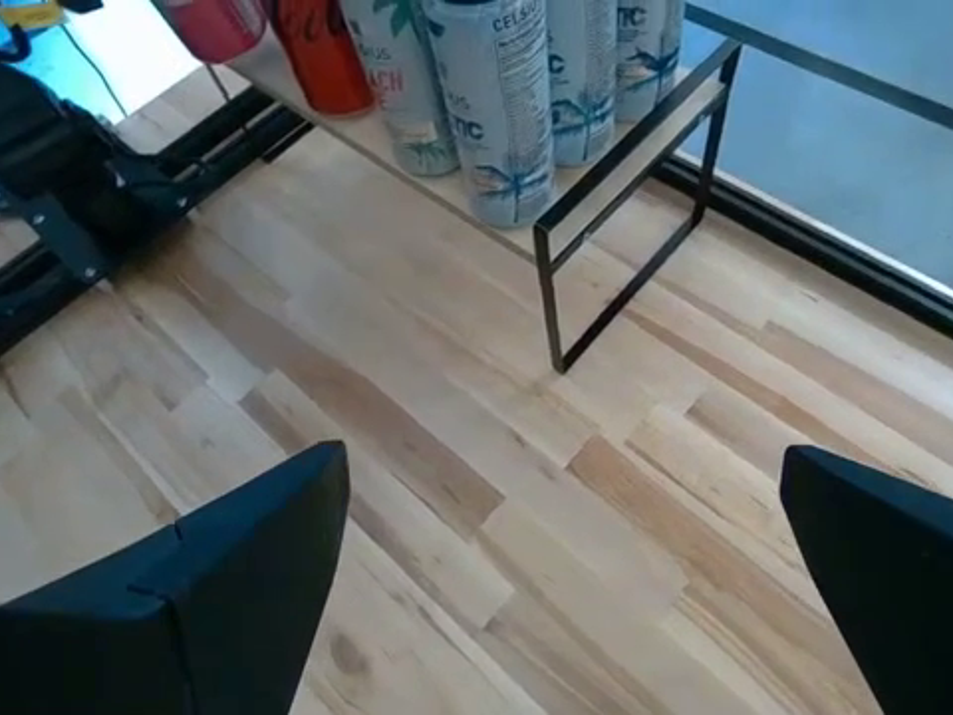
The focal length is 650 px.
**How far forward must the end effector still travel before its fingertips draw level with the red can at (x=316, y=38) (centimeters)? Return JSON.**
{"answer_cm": 36.8}

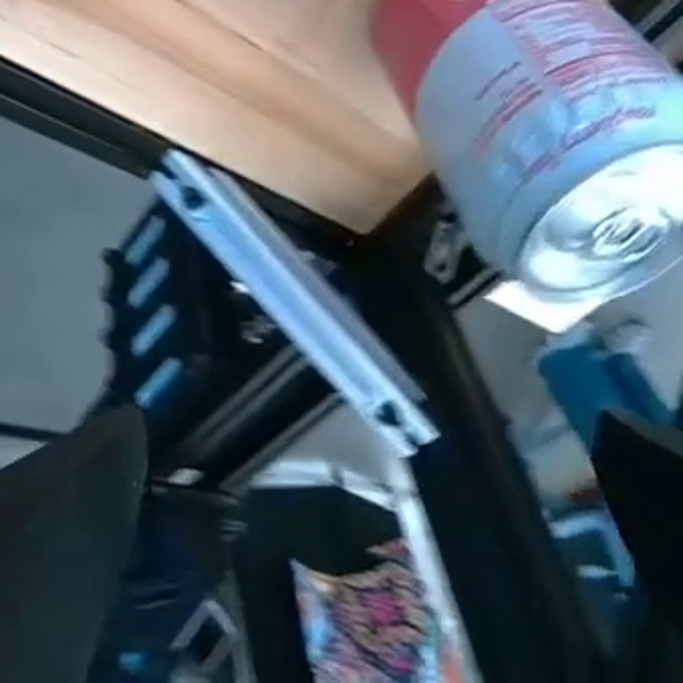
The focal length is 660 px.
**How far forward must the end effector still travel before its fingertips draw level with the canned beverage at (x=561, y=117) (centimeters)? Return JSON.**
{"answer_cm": 6.5}

